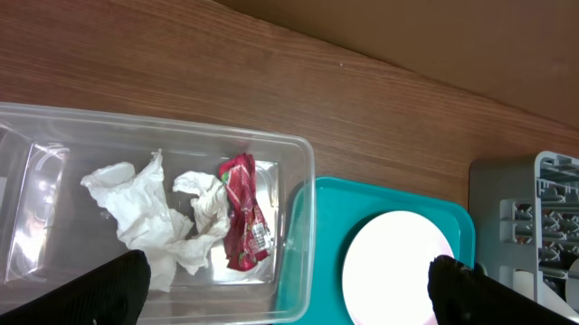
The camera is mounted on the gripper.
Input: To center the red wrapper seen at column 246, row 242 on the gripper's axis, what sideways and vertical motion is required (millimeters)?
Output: left by 52, down by 161
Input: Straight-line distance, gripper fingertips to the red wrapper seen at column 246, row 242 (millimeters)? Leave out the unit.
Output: 259
